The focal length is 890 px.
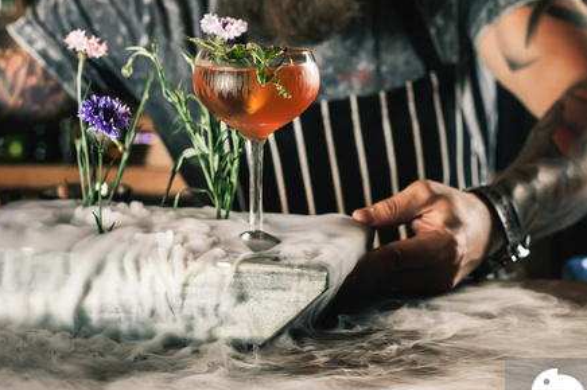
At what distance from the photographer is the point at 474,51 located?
165 centimetres

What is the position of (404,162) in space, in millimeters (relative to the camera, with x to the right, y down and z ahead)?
(205, -61, 1638)

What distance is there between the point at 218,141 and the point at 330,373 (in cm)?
34

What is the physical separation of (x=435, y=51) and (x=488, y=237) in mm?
647

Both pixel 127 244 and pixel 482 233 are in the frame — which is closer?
pixel 127 244

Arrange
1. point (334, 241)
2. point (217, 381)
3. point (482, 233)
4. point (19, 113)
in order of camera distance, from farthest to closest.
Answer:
1. point (19, 113)
2. point (482, 233)
3. point (334, 241)
4. point (217, 381)

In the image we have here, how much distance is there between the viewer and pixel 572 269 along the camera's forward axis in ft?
4.76

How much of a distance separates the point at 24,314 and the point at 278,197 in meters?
0.84

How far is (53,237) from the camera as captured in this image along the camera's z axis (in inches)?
33.9

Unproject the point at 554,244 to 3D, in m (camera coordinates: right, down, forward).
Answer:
(0.82, 0.16, 2.81)

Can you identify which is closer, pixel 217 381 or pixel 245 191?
pixel 217 381

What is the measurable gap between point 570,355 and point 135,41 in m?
1.10

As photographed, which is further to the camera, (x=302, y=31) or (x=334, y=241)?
(x=302, y=31)

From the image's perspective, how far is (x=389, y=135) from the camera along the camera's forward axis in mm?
1627

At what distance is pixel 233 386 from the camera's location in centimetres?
73

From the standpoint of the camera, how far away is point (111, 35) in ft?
5.43

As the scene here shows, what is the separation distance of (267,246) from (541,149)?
58 centimetres

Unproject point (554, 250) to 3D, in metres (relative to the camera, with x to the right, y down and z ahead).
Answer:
(0.82, 0.18, 2.81)

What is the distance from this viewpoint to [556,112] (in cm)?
134

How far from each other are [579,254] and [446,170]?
1.35 m

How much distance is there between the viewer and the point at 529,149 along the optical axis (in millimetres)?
1295

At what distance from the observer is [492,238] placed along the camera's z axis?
42.6 inches

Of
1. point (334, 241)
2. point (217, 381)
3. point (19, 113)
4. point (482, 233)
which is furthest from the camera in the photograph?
point (19, 113)
